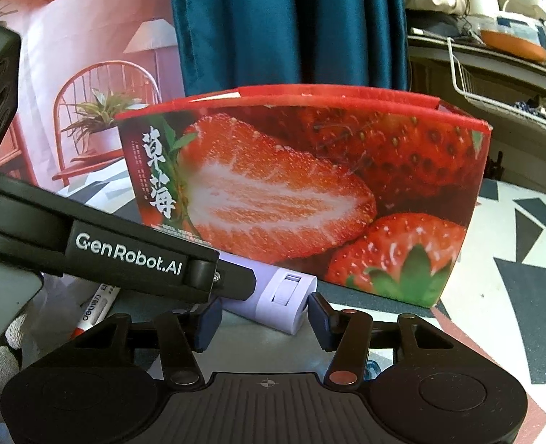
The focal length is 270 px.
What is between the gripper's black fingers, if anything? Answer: A small pale, whitish-lavender block-like object is between the fingers.
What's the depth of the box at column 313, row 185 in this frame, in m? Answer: 0.161 m
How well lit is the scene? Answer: Bright and well lit
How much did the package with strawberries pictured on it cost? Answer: I can't tell its price from the photo.
